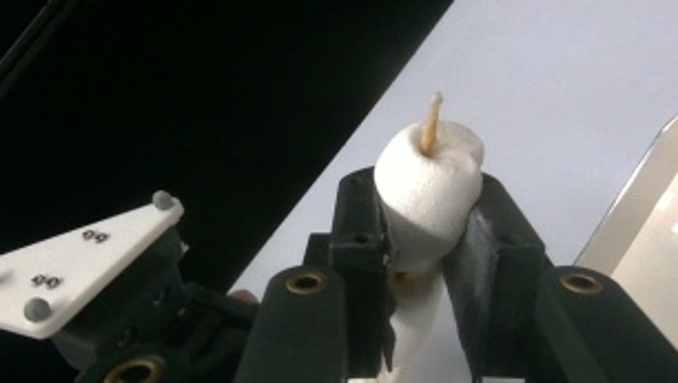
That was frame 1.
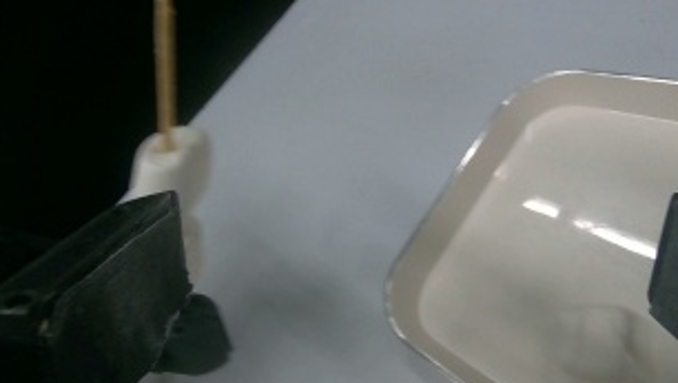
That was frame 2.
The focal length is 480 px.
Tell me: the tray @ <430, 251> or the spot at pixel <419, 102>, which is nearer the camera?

The tray @ <430, 251>

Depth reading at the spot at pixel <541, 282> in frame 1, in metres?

0.070 m

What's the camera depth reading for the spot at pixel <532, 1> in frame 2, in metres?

0.296 m

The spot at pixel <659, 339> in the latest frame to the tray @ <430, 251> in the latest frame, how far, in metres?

0.098 m

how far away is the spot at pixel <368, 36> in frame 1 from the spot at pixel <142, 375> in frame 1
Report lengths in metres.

0.855 m

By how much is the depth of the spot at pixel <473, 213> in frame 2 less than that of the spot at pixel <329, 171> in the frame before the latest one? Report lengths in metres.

0.284 m

